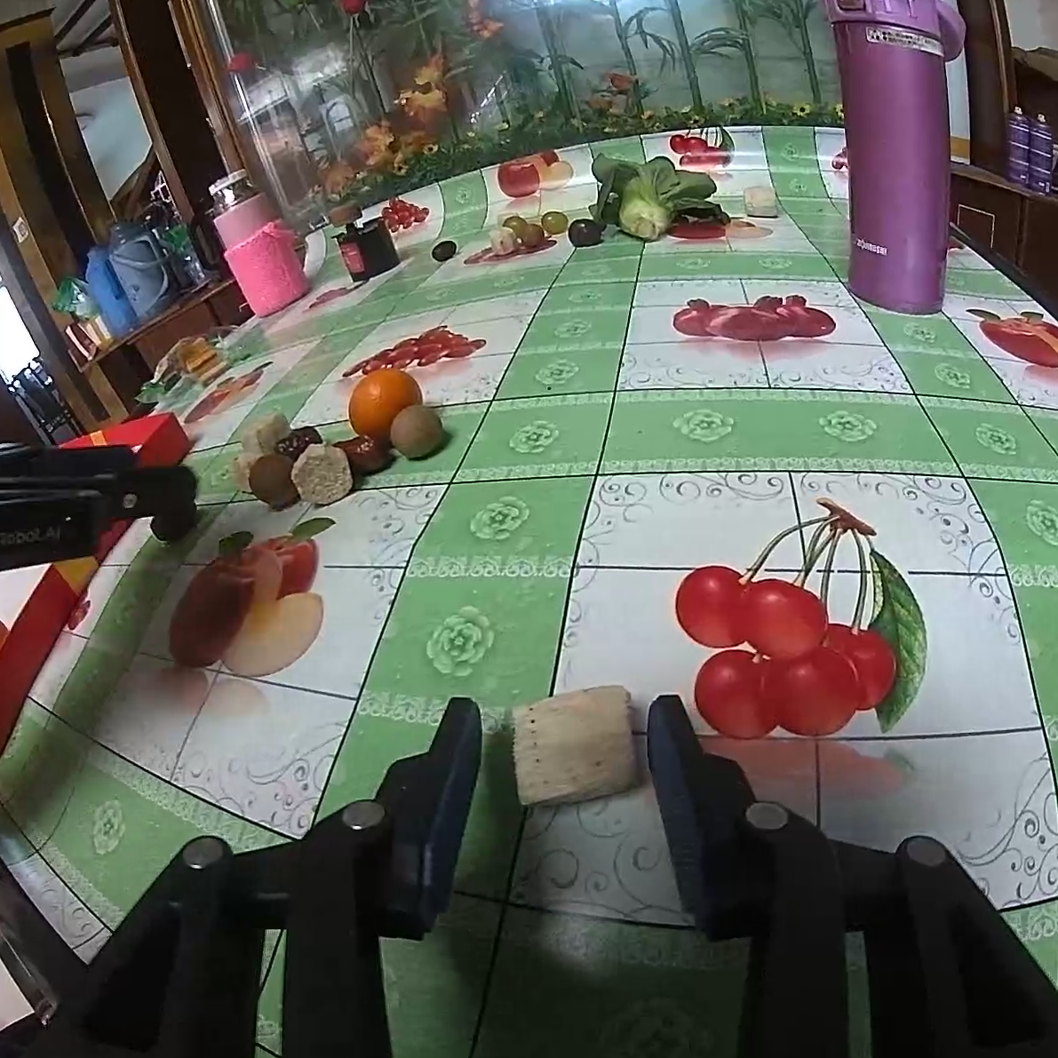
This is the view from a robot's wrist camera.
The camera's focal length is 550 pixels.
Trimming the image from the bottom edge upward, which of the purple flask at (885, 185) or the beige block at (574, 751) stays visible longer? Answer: The purple flask
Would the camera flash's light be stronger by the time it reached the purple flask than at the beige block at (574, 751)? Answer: No
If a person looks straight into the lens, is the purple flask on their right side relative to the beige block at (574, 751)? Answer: No
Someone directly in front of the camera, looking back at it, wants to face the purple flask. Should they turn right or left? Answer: Left
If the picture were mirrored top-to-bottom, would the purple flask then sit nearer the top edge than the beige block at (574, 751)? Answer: No
